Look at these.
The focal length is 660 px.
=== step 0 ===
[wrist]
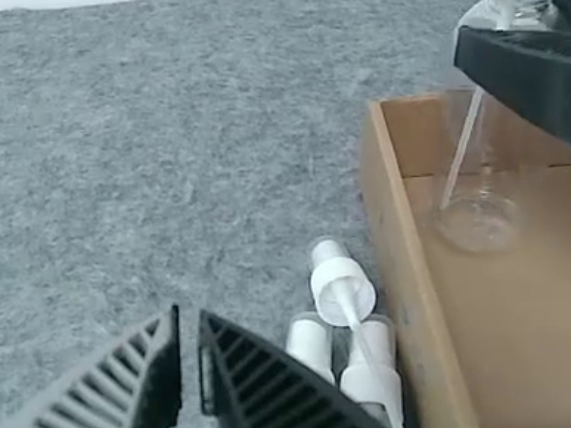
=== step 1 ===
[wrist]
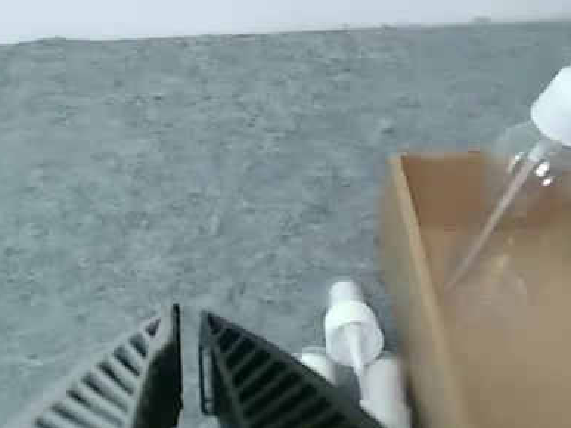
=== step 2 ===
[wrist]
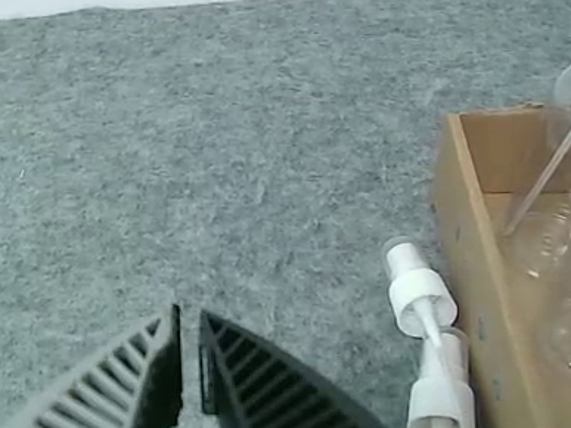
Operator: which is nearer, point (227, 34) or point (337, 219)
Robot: point (337, 219)
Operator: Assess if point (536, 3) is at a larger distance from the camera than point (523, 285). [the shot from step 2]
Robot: yes
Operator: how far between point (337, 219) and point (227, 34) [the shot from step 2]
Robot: approximately 7.4 inches
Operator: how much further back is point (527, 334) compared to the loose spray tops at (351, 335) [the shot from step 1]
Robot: approximately 2.1 inches
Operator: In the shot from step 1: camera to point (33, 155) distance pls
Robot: approximately 17.2 inches
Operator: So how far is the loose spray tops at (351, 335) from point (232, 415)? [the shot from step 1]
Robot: approximately 7.8 inches
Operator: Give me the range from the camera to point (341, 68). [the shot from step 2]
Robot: approximately 18.3 inches
